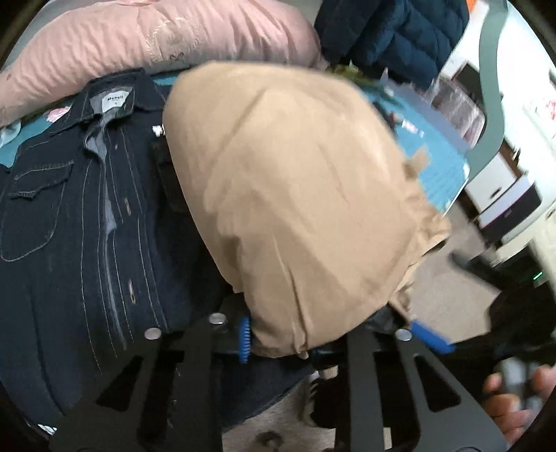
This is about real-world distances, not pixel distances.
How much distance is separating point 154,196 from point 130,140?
0.373ft

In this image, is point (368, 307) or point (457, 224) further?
point (457, 224)

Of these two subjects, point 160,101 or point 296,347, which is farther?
point 160,101

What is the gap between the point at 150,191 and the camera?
190 mm

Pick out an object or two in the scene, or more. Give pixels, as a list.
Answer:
- denim jacket (80, 222)
- tan jacket (295, 194)

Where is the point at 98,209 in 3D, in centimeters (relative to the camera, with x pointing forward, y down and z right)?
(16.0, -1.5, -18.0)

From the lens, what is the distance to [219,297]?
0.504 feet

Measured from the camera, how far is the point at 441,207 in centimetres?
38.3

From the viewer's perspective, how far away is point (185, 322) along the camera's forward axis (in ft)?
0.439

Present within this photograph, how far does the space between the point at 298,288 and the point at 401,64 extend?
828 millimetres

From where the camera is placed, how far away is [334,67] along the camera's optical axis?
2.052 ft

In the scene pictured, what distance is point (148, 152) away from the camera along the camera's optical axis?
0.219m

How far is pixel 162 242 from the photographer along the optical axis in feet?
0.535

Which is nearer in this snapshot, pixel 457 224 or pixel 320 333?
pixel 320 333

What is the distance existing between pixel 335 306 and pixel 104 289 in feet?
0.553

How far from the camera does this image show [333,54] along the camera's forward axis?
0.420m

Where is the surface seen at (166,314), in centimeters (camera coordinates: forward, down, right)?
(13.2, 6.6, -8.1)

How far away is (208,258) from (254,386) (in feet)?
0.366
